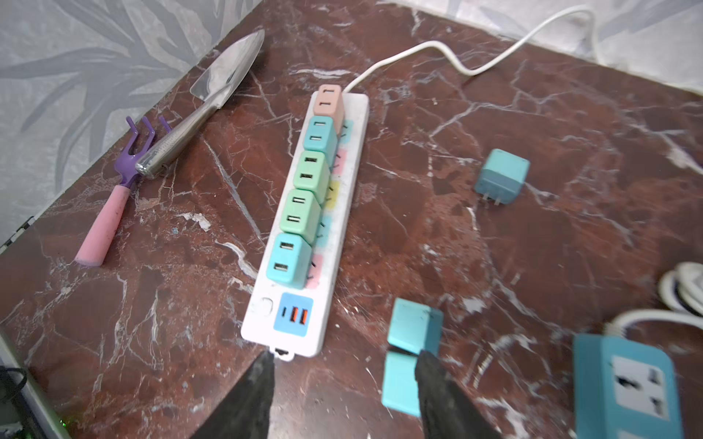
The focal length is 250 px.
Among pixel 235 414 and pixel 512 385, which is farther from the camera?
pixel 512 385

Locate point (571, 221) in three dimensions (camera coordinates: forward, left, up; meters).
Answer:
(0.274, -0.254, 0.000)

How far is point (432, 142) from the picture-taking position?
1.080 ft

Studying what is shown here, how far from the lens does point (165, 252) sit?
1.039ft

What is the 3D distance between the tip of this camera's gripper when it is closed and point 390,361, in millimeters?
152

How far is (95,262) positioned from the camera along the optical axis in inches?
12.15

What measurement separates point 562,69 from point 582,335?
33.2 cm

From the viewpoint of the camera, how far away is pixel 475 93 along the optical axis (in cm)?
35.0

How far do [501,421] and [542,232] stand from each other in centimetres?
18.3

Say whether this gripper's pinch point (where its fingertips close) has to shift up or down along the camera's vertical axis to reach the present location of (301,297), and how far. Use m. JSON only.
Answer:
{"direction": "down", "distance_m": 0.021}

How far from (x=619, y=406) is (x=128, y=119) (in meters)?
0.640

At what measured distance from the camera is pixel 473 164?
1.023 feet

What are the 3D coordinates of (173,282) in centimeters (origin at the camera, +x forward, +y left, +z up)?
(30.2, 20.7, -6.9)

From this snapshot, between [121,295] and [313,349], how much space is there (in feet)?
0.838

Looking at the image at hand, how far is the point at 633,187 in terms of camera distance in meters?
0.279

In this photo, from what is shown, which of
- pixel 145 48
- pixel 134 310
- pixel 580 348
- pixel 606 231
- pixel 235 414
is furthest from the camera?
pixel 145 48

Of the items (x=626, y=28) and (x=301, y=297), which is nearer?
(x=301, y=297)

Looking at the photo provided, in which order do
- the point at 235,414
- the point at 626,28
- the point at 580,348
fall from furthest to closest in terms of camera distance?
1. the point at 626,28
2. the point at 580,348
3. the point at 235,414

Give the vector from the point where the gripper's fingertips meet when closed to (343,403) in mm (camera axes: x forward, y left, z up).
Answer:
(144, -1, -114)

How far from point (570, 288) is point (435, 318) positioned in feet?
0.488

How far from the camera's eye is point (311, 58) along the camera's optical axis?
1.354ft

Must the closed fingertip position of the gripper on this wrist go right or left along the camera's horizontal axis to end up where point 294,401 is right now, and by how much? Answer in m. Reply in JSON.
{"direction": "left", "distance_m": 0.048}

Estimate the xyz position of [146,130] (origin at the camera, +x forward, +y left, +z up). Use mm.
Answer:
(396, 314, 135)

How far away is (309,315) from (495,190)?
0.238 metres

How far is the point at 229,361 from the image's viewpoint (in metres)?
0.263

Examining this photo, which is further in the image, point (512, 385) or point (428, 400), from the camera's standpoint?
point (512, 385)

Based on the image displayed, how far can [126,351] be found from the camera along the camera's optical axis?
279 millimetres
